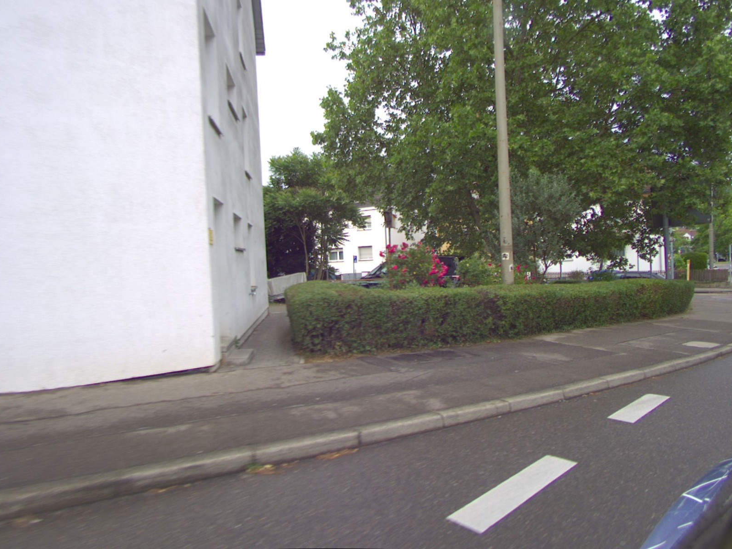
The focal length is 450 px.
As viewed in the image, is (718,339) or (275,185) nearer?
(718,339)

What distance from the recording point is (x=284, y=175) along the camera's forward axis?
89.8 ft

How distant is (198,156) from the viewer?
20.2 ft

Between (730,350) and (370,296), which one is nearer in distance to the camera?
(370,296)

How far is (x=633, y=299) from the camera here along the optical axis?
12513 millimetres

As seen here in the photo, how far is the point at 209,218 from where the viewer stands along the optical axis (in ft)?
20.5

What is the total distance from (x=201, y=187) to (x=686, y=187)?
14317mm

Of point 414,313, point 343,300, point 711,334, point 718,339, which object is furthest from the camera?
point 711,334

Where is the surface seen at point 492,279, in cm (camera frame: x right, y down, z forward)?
(310, 13, 1157)

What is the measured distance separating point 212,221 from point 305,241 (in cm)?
2069

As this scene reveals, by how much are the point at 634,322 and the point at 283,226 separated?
20.5 metres

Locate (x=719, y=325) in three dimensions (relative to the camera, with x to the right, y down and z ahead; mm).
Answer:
(8702, 1212, 11946)

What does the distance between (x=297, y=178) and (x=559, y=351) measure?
23169 mm

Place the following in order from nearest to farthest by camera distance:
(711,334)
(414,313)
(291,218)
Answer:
(414,313) < (711,334) < (291,218)

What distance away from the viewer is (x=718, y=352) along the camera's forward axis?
8.58 metres

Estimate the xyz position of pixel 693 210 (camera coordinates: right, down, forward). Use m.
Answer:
(11.53, -2.18, 16.96)

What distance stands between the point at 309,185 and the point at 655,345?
2264cm

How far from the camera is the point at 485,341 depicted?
29.7ft

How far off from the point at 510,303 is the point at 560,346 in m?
1.16

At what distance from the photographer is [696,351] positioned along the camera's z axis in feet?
27.7

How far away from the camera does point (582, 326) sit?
11201 mm

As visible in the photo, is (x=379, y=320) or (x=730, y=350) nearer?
(x=379, y=320)

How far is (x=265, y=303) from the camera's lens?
13.6 m
